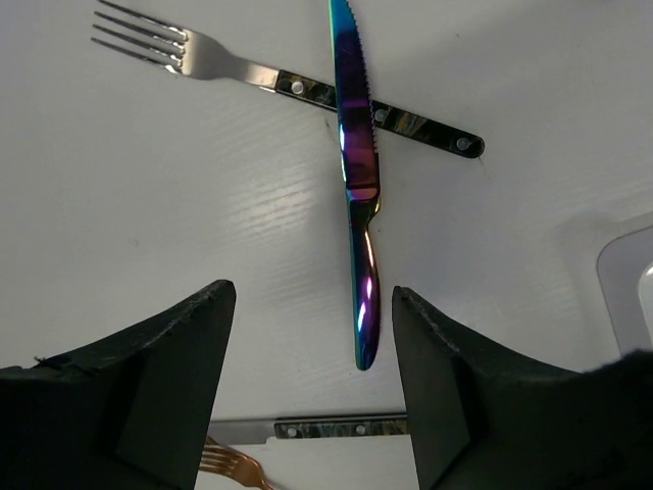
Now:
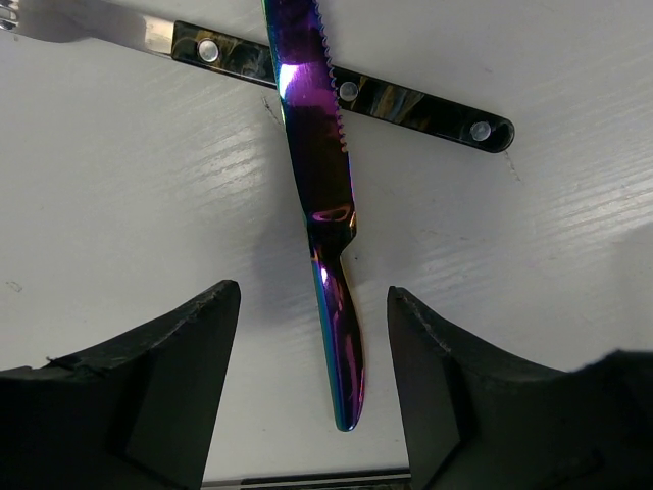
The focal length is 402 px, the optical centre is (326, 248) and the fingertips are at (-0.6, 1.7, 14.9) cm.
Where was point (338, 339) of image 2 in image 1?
[362, 290]
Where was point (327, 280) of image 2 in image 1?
[357, 242]
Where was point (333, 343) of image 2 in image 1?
[357, 295]
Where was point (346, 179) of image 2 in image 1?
[376, 169]
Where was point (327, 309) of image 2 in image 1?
[356, 266]
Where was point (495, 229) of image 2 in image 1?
[474, 213]
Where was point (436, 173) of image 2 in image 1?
[434, 172]
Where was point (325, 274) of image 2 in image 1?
[357, 238]
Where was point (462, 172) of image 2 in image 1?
[452, 171]
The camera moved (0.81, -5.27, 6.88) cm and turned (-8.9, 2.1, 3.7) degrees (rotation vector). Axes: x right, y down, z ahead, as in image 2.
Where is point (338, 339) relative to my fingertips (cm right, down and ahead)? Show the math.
In image 1: (362, 290)
Lens distortion: small
Without the rotation = (362, 290) rotated by (8.9, -2.1, -3.7) degrees = (348, 225)
Disparity in y = 225 − 339 = -114 px
Pixels from centre = 225 − 248 = -23 px
Depth = (focal length × move down − pixels from centre × move ahead) ÷ disparity = (402 × (-5.27) − (-23) × 6.88) ÷ (-114) = (-2118.54 − (-158.24)) ÷ (-114) = -1960.3 ÷ (-114) = 17.2 cm
Right of the camera = (x − centre x) × depth ÷ focal length = (338 − 326) × 17.2 ÷ 402 = 0.5 cm
Down from the camera = (y − centre y) × depth ÷ focal length = (339 − 248) × 17.2 ÷ 402 = 3.9 cm
Offset = (right, down, depth) − fingertips = (0.5, 3.9, 17.2) − (-0.6, 1.7, 14.9) = (1.1, 2.2, 2.3) cm
Between the fingers? no
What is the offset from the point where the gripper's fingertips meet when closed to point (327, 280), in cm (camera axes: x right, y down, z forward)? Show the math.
In image 1: (357, 242)
Lens distortion: small
Without the rotation = (357, 242) rotated by (8.9, -2.1, -3.7) degrees = (340, 177)
Disparity in y = 177 − 280 = -103 px
Pixels from centre = 177 − 248 = -71 px
Depth = (focal length × move down − pixels from centre × move ahead) ÷ disparity = (402 × (-5.27) − (-71) × 6.88) ÷ (-103) = (-2118.54 − (-488.48)) ÷ (-103) = -1630.06 ÷ (-103) = 15.8 cm
Right of the camera = (x − centre x) × depth ÷ focal length = (327 − 326) × 15.8 ÷ 402 = 0.0 cm
Down from the camera = (y − centre y) × depth ÷ focal length = (280 − 248) × 15.8 ÷ 402 = 1.3 cm
Offset = (right, down, depth) − fingertips = (0.0, 1.3, 15.8) − (-0.6, 1.7, 14.9) = (0.6, -0.4, 0.9) cm
Between the fingers? maybe
